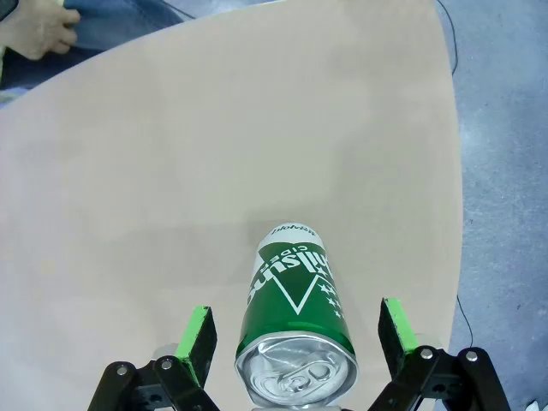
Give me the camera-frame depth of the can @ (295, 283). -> 144 millimeters.
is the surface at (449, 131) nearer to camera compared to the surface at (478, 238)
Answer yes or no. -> Yes.
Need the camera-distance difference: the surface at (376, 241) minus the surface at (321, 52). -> 34 millimeters.
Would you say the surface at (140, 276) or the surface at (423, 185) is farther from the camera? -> The surface at (140, 276).
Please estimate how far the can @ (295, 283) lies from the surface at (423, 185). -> 154 millimeters.
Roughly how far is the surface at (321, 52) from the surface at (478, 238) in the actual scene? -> 1251 millimeters.
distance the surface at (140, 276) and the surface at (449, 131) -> 305 millimeters.
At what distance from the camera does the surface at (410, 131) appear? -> 221 millimeters.
